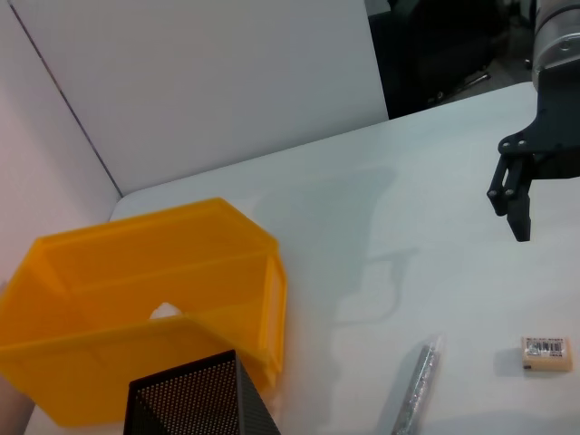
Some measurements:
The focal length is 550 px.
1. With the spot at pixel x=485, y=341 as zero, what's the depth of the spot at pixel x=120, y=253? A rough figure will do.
7 centimetres
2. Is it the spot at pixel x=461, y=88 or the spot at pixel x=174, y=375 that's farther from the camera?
The spot at pixel x=461, y=88
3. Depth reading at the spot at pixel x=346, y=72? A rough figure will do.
71 centimetres
